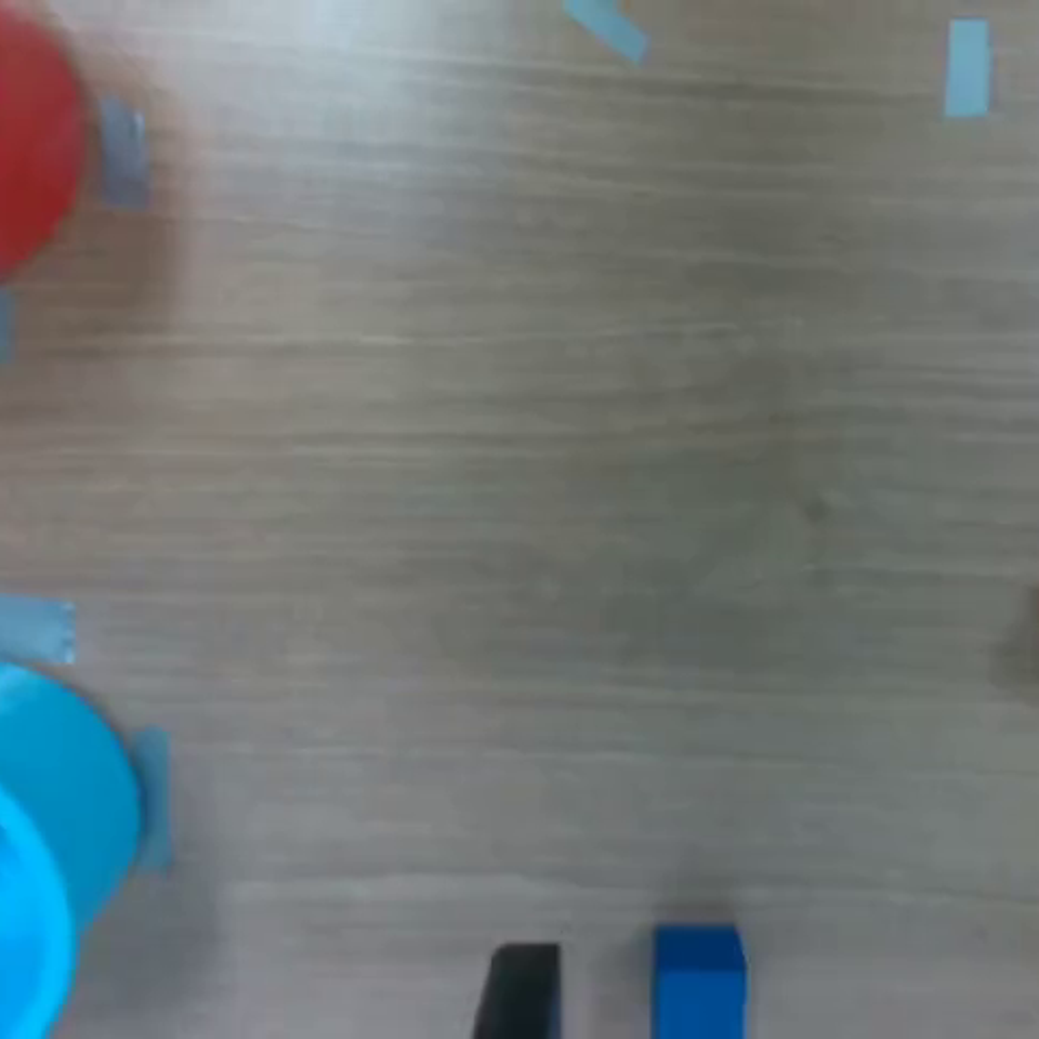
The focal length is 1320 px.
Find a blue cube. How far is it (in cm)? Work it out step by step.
Location: (700, 957)
Endpoints: (654, 981), (745, 981)
Size in pixels = 745 - 654 = 91 px
True size ≈ 2.5 cm
Depth = focal length × true size / size in pixels = 1320 × 2.5 / 91 = 36.3 cm
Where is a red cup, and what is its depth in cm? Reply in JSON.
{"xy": [27, 91], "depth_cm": 29.7}
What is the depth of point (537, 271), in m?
0.349
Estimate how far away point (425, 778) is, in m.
0.380
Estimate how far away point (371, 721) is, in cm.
37.6
